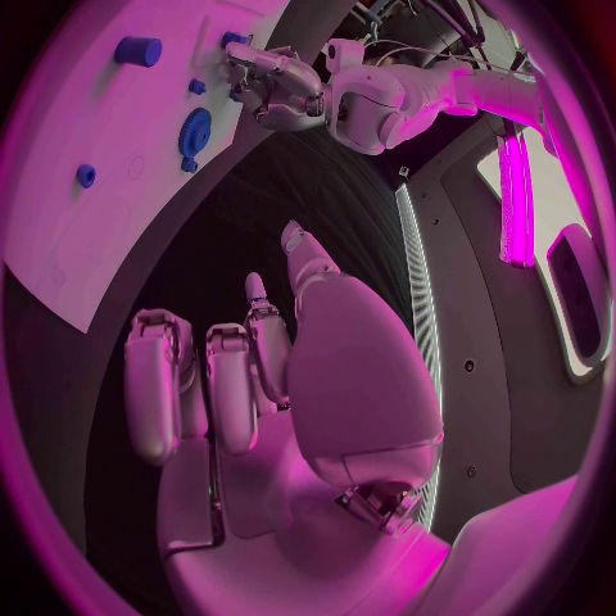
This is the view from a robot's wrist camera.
<question>As seen in the photo, which lies farther from the camera: the gear at pixel [195, 132] or the spot at [295, 162]?</question>
<answer>spot at [295, 162]</answer>
<question>how much behind the spot at [449, 384] is the spot at [412, 256]
[m]</question>
<answer>0.84</answer>
<question>The gear at pixel [195, 132] from the spot at [412, 256], distance in m?</question>
<answer>2.19</answer>
<question>Please give distance of the spot at [430, 281] from the spot at [449, 384]. [m]</question>
<answer>0.87</answer>
